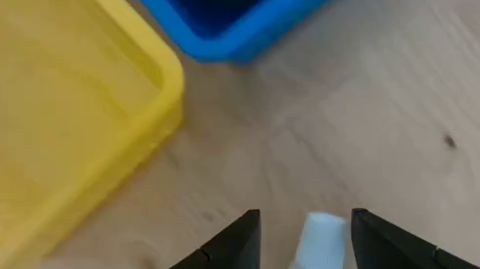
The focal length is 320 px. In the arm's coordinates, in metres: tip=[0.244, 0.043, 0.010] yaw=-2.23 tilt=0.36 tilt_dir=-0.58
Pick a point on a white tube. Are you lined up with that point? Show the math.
White tube: pixel (317, 258)
Spot straight below the gripper: (301, 211)
Error right in the picture ≈ 0.005 m
Error up in the picture ≈ -0.016 m
Picture right, in the arm's axes = (cos(yaw), sin(yaw)) = (cos(-2.23), sin(-2.23)) = (-0.612, -0.790)
Picture up, in the arm's axes = (-sin(yaw), cos(yaw)) = (0.790, -0.612)
Move = error right * picture right + error up * picture up = 0.005 * (-0.612, -0.790) + (-0.016) * (0.790, -0.612) = (-0.016, 0.006) m
New position = tip + move = (0.244, 0.043) + (-0.016, 0.006) = (0.228, 0.049) m
Length of the move = sqrt((-0.016)^2 + 0.006^2) = 0.017 m
Lined up (within 0.02 m)? 0.017 < 0.02, so yes
